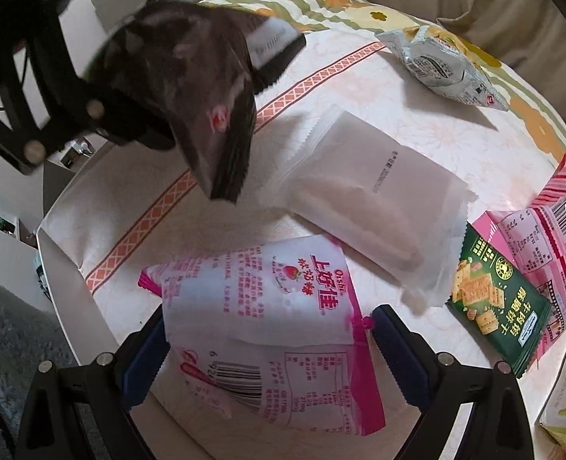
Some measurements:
**Question:** the camera and the floral tablecloth located at (371, 101) less than 0.08 metres apart?
**Answer:** No.

**Question:** Compare the pale blue chip bag located at (442, 65) with the plain white packet located at (375, 203): which one is closer to the camera? Use a full sentence.
**Answer:** Comparing how far the pale blue chip bag located at (442, 65) and the plain white packet located at (375, 203) are from the camera, the nearer is the plain white packet.

**Question:** Compare the depth of the spot at pixel (386, 46) and the spot at pixel (344, 233); which is closer to the camera? Use a full sentence.
**Answer:** Comparing how far the spot at pixel (386, 46) and the spot at pixel (344, 233) are from the camera, the nearer is the spot at pixel (344, 233).

